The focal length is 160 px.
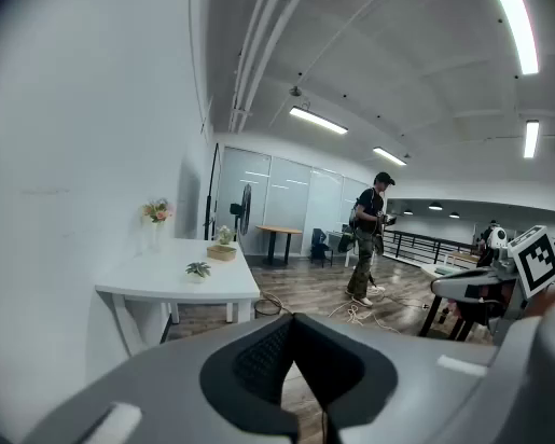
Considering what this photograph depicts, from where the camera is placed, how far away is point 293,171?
3.981 meters

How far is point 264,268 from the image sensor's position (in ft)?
9.710

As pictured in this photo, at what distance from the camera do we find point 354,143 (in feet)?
14.694

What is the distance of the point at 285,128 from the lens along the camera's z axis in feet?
12.448

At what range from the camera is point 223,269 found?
2.430 ft

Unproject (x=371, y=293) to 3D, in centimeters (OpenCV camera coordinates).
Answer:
(148.5, 113.7, 218.4)

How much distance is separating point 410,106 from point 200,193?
4707 millimetres

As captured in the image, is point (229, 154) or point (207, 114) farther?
point (229, 154)

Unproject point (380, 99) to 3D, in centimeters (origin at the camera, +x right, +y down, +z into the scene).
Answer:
(215.8, -271.5, 267.6)

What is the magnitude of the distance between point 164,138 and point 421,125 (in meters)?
5.073

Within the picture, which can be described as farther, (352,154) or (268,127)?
(352,154)

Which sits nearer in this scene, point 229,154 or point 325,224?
point 229,154

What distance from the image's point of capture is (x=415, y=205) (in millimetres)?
4635

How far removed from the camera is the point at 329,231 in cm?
447.6

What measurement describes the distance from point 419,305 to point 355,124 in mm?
4120

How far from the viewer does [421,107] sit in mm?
2310

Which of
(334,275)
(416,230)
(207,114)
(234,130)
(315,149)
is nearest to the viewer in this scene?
(207,114)

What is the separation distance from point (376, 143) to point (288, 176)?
2883 mm

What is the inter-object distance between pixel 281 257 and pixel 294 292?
1856mm

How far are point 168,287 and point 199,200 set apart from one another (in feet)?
8.912

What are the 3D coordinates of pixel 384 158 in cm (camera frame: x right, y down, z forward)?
(377.1, -234.3, 496.5)

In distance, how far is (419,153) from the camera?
12.756 ft

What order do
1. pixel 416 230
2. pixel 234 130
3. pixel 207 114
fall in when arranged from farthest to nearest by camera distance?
pixel 416 230, pixel 234 130, pixel 207 114
